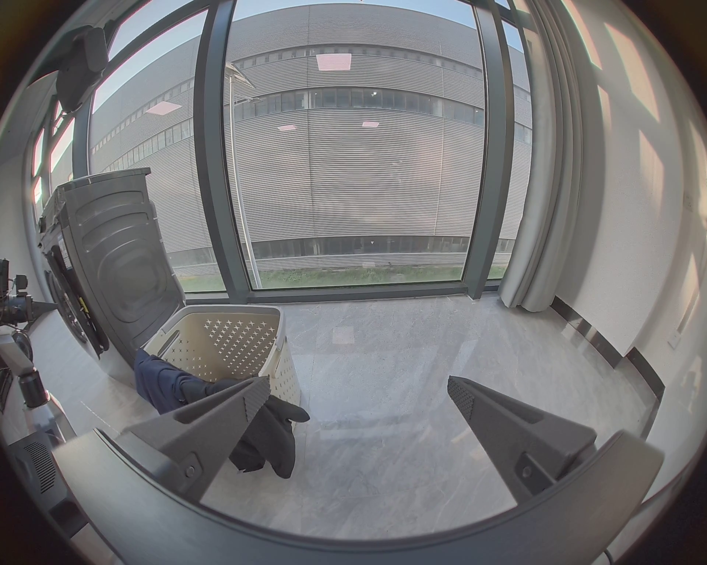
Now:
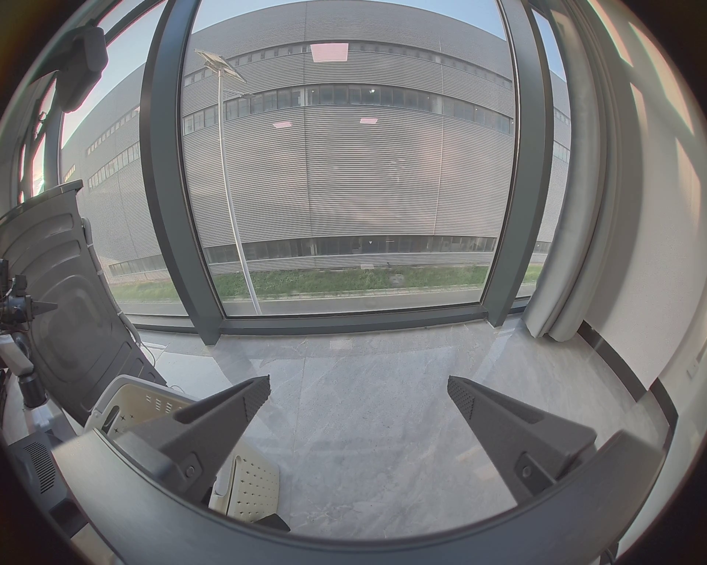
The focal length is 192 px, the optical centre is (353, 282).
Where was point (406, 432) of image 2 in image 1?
[397, 364]
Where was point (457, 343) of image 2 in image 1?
[439, 309]
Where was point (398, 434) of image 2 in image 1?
[391, 365]
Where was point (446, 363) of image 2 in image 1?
[429, 322]
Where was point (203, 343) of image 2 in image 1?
hidden
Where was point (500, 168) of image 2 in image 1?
[471, 171]
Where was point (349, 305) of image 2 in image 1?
[353, 279]
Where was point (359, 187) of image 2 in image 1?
[361, 188]
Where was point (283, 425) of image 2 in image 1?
[303, 361]
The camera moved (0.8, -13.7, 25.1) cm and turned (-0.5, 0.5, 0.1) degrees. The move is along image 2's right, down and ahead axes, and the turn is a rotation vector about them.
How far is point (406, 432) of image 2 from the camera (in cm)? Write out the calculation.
Match in image 1: (397, 364)
Lens distortion: too large to triangulate
Depth ≈ 48.6 cm
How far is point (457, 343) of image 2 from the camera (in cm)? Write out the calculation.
Match in image 1: (439, 309)
Lens distortion: too large to triangulate
Depth ≈ 80.8 cm
